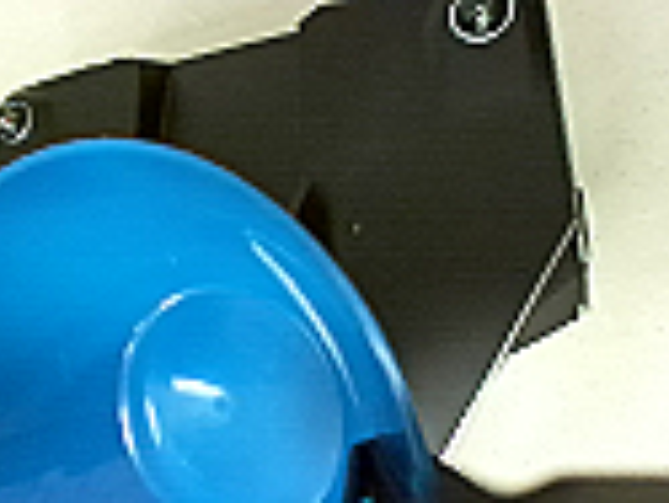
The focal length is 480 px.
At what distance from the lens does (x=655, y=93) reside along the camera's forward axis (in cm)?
64.8

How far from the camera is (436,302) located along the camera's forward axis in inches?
15.64

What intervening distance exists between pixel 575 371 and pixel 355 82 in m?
0.471

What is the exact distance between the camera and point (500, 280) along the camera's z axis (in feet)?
1.277

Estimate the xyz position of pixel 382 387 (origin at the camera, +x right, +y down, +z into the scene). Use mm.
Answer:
(11, 31, 110)

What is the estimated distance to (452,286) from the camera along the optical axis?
1.304ft

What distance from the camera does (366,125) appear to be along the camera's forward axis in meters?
0.443

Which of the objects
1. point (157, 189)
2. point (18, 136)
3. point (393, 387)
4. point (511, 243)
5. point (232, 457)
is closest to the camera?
point (393, 387)

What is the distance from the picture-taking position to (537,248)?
1.273 ft

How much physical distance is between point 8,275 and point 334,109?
0.344 m

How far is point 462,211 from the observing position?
0.409 meters

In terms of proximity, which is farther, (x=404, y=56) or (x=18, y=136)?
(x=18, y=136)

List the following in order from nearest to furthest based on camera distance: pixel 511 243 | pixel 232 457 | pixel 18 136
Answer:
pixel 232 457 → pixel 511 243 → pixel 18 136

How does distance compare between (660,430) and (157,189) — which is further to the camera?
(660,430)

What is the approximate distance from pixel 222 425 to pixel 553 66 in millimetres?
396

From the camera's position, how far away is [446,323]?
1.283 feet

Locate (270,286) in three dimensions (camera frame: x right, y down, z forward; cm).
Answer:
(-2.1, 1.1, 15.7)

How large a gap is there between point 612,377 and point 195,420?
2.042ft

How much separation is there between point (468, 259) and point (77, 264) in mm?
307

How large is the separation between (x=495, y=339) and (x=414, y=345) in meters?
0.061

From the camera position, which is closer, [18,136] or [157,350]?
[157,350]

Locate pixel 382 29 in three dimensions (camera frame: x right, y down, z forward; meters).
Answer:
(0.045, -0.209, 0.456)

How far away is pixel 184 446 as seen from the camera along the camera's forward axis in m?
0.173
